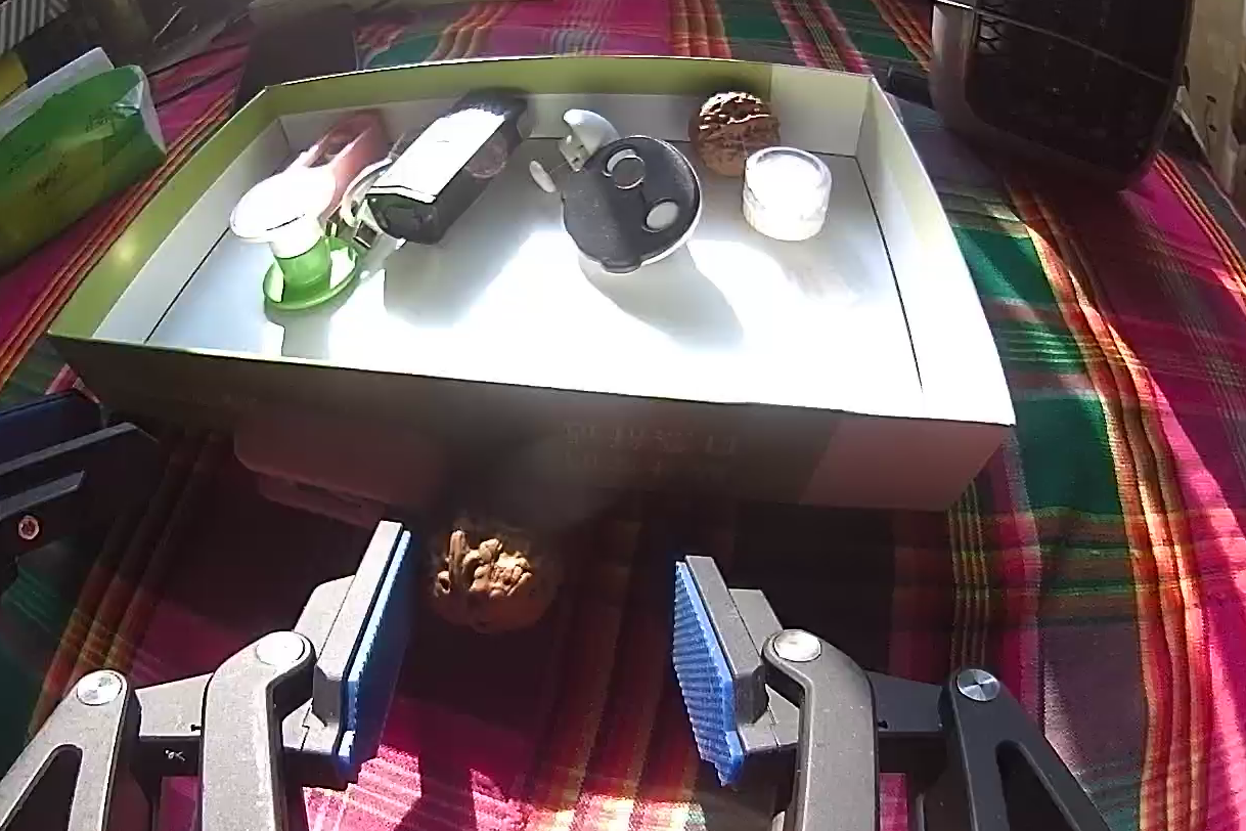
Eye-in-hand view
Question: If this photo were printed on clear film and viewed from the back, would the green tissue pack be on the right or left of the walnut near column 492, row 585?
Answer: right

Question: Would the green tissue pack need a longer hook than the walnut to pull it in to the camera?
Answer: yes

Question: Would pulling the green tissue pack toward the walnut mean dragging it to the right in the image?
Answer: yes

